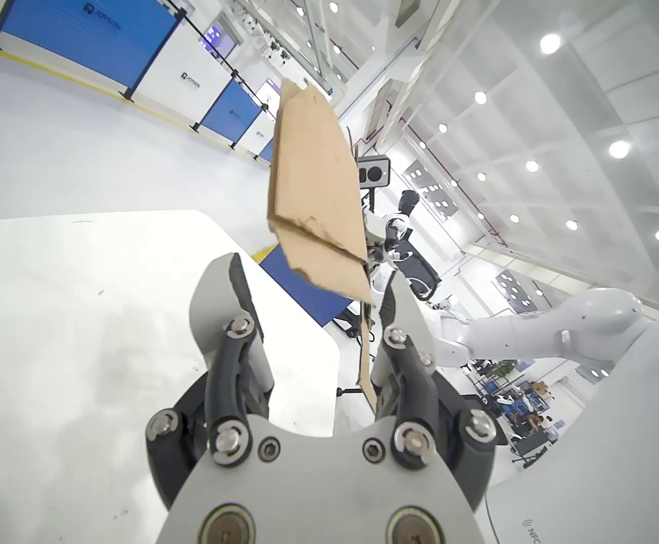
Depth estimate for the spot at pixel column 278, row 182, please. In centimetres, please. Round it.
12 centimetres
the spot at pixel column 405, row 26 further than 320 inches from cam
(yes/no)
no
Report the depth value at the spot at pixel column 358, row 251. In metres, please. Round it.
0.16 metres
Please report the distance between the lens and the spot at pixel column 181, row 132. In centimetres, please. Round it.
326 centimetres
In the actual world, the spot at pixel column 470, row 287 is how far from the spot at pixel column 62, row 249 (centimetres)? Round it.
699 centimetres
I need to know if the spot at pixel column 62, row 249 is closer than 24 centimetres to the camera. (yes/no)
no
